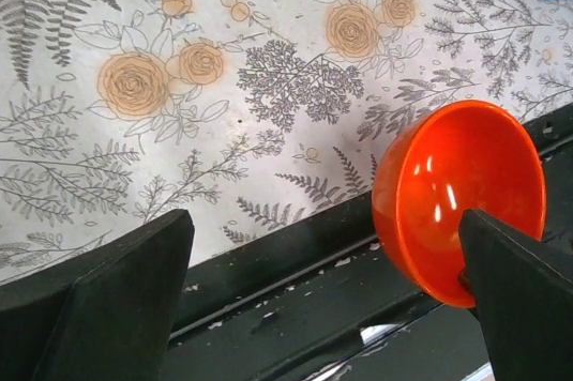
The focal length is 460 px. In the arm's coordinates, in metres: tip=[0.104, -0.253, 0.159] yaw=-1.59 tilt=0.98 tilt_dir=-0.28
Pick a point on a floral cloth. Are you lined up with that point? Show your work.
Floral cloth: pixel (130, 76)
Spot straight below the gripper: (243, 199)
Error right in the image ≈ -0.068 m
Error up in the image ≈ 0.073 m
Image right, in the arm's axes = (cos(yaw), sin(yaw)) = (cos(-1.59), sin(-1.59)) = (-0.019, -1.000)
Image up, in the arm's axes = (-sin(yaw), cos(yaw)) = (1.000, -0.019)
Move = error right * image right + error up * image up = -0.068 * (-0.019, -1.000) + 0.073 * (1.000, -0.019) = (0.074, 0.067) m
Target = tip + move = (0.104, -0.253) + (0.074, 0.067) = (0.178, -0.186) m
Length of the move = sqrt(0.074^2 + 0.067^2) = 0.100 m
Lined up (within 0.02 m)? 0.100 >= 0.02, so no
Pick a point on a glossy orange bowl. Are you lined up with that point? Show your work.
Glossy orange bowl: pixel (461, 164)
Spot straight below the gripper: (243, 199)
Error right in the image ≈ 0.123 m
Error up in the image ≈ 0.021 m
Image right, in the arm's axes = (cos(yaw), sin(yaw)) = (cos(-1.59), sin(-1.59)) = (-0.019, -1.000)
Image up, in the arm's axes = (-sin(yaw), cos(yaw)) = (1.000, -0.019)
Move = error right * image right + error up * image up = 0.123 * (-0.019, -1.000) + 0.021 * (1.000, -0.019) = (0.019, -0.123) m
Target = tip + move = (0.104, -0.253) + (0.019, -0.123) = (0.123, -0.376) m
Length of the move = sqrt(0.019^2 + (-0.123)^2) = 0.124 m
Lined up (within 0.02 m)? 0.124 >= 0.02, so no
